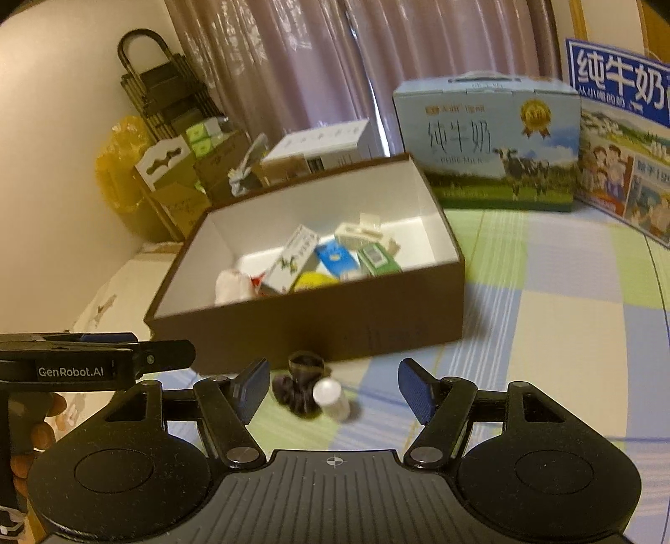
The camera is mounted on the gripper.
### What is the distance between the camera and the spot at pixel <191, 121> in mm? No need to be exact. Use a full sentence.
As far as I can tell, the spot at pixel <191, 121> is 1407 mm from the camera.

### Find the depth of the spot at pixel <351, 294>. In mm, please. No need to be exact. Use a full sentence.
From the viewpoint of this photo, the spot at pixel <351, 294> is 248 mm away.

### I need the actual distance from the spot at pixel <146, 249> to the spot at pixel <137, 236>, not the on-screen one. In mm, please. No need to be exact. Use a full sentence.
Measured point to point, the spot at pixel <146, 249> and the spot at pixel <137, 236> are 111 mm apart.

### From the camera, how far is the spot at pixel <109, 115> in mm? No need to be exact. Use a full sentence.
The distance from the camera to the spot at pixel <109, 115> is 1051 mm.

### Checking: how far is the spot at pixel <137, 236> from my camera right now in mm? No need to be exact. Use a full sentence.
From the lens, the spot at pixel <137, 236> is about 1366 mm away.

